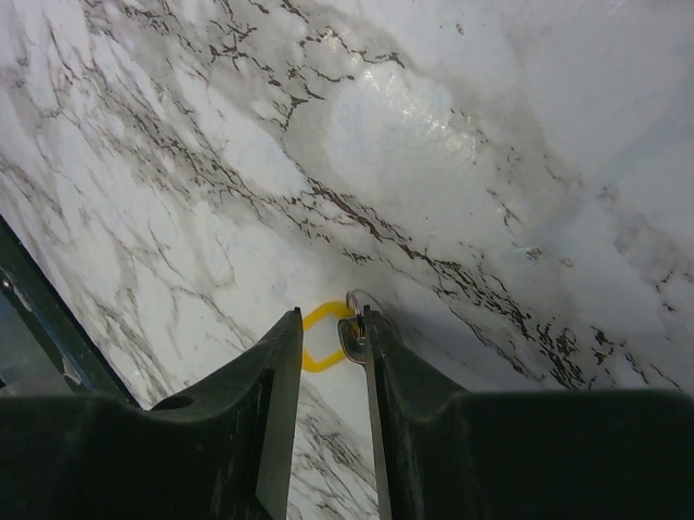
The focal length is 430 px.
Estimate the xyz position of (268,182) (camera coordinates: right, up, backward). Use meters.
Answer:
(-0.031, 0.030, -0.162)

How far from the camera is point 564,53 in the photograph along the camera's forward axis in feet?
0.301

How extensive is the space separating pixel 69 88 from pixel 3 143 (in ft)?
0.477

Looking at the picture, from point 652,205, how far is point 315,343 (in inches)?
5.03

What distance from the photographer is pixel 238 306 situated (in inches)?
8.15

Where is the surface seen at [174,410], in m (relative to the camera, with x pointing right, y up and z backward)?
(-0.029, -0.024, -0.069)

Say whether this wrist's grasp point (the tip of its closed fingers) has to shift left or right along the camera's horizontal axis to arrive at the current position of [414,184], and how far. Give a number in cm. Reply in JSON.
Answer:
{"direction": "right", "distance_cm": 2.5}

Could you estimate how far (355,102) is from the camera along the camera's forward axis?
0.127m

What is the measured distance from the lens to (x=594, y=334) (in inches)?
4.34

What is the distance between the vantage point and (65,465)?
0.031 m

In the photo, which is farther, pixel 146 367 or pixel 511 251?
pixel 146 367

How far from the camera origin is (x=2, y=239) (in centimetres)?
43.0

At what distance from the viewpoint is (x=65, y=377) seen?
470 mm

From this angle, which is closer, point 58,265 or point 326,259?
point 326,259

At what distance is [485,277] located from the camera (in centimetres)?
12.3

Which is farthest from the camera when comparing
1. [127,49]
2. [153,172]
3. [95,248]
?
[95,248]

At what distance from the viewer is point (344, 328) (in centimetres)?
16.3

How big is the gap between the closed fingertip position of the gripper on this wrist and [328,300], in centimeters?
1.9

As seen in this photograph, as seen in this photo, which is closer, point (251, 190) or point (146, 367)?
point (251, 190)

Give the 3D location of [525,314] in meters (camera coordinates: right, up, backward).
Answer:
(0.050, -0.015, -0.120)

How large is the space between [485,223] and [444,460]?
86mm

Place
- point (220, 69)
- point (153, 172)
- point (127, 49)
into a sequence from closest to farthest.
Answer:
point (220, 69) → point (127, 49) → point (153, 172)

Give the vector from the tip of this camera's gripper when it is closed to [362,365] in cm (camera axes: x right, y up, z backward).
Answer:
(1.1, -2.1, -1.9)

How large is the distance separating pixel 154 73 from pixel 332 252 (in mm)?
111

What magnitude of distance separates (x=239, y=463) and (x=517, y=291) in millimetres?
87

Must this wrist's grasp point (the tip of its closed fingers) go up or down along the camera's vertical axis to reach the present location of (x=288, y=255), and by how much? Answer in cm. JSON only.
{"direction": "up", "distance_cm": 2.3}

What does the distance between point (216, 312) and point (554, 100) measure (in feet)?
0.598
